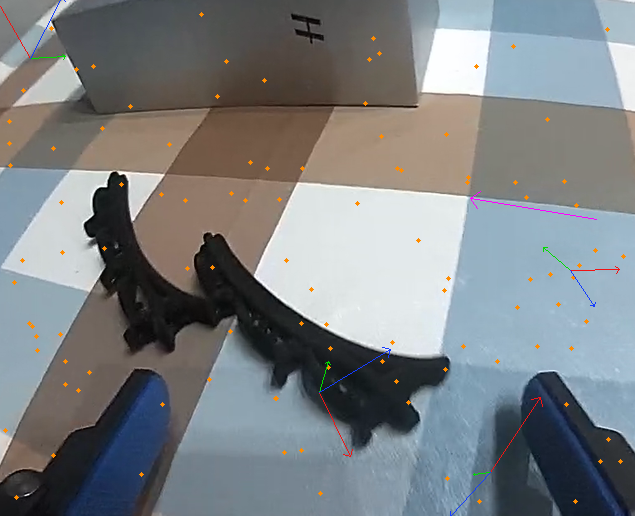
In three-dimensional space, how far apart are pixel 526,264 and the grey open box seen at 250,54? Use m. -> 0.144
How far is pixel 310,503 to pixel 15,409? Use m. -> 0.111
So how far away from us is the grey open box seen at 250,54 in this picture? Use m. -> 0.209
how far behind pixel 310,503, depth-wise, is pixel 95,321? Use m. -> 0.052
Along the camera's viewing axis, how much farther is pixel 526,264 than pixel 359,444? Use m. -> 0.023
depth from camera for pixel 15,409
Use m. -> 0.153
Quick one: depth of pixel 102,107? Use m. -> 0.262
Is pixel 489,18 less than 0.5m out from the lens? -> yes
